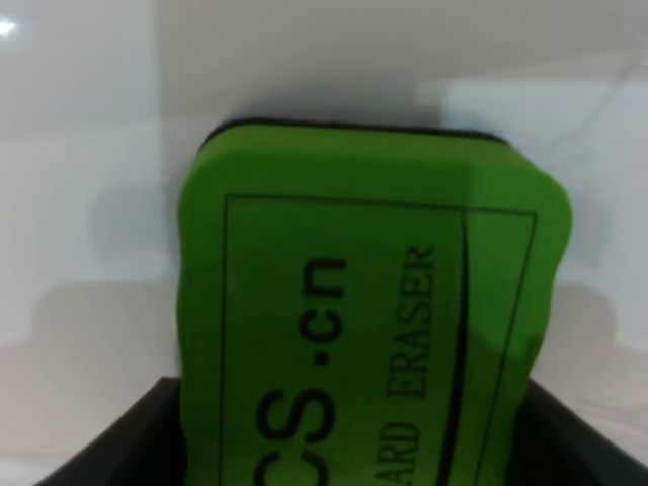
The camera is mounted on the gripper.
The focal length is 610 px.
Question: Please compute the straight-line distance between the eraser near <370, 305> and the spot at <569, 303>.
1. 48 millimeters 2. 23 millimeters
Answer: 1

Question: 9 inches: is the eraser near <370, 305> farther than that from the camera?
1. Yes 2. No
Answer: 2

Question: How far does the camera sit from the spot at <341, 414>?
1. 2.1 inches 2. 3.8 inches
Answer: 2

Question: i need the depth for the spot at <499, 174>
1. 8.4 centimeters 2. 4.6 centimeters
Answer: 1

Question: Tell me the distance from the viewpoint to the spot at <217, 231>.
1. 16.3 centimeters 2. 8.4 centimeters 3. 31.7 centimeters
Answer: 2

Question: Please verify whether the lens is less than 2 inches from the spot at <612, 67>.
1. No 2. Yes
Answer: 1

